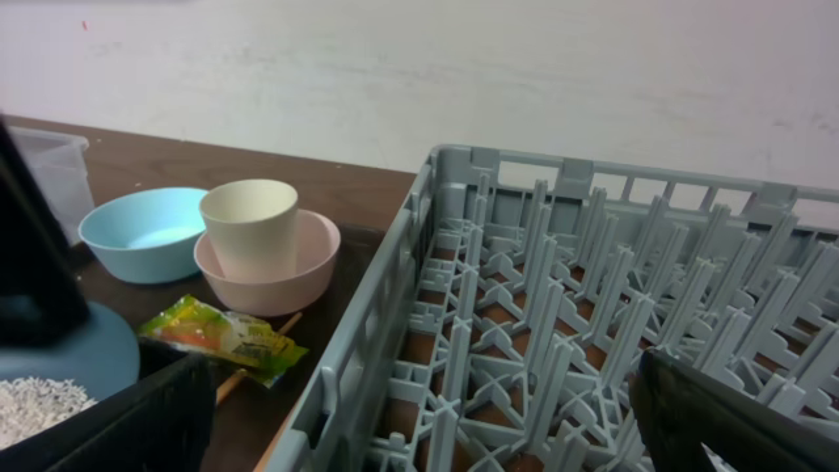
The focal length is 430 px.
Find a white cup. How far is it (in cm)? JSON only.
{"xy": [249, 207], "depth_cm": 35.9}
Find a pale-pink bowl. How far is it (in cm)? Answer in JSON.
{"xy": [275, 296], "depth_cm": 32.6}
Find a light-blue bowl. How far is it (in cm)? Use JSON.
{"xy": [140, 231], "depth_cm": 42.9}
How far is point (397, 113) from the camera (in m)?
0.60
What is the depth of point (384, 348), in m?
0.27
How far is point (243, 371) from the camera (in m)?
0.29
